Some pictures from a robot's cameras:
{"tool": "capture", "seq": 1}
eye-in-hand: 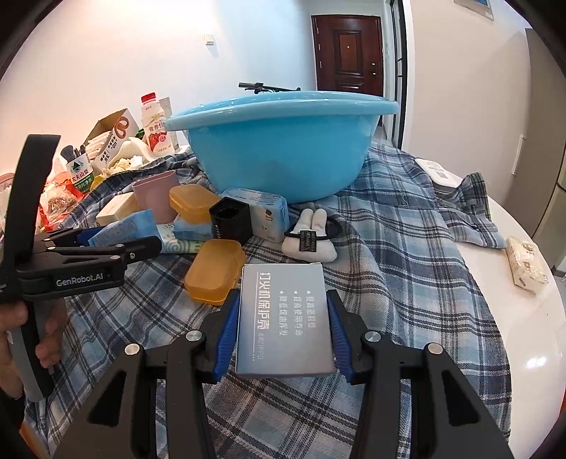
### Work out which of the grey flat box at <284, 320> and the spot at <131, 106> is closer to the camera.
grey flat box at <284, 320>

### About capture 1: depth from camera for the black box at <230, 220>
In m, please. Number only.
0.181

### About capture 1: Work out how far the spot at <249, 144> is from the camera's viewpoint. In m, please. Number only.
0.173

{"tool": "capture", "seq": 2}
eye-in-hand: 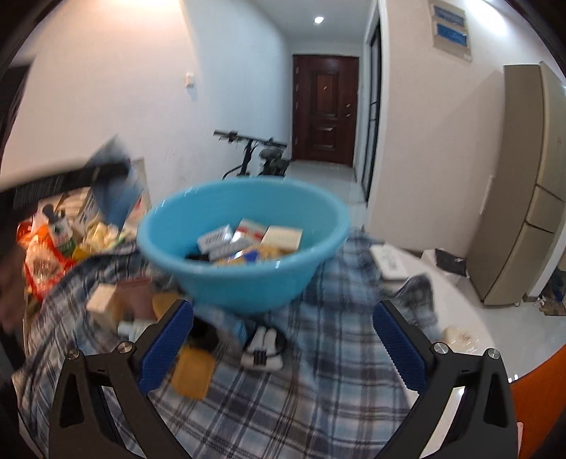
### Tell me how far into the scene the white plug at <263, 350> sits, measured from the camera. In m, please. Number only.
0.220

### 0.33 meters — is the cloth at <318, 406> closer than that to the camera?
yep

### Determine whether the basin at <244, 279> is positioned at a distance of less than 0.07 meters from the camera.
nope

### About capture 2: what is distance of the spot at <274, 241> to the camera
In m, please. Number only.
0.329

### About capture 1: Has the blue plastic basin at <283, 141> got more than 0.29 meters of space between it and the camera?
nope

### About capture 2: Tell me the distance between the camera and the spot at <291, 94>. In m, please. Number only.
3.169

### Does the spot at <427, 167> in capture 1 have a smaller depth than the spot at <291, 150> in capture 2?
yep

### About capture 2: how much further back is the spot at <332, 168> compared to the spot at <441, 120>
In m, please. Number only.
2.693

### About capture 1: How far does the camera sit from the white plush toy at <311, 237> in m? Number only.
0.177

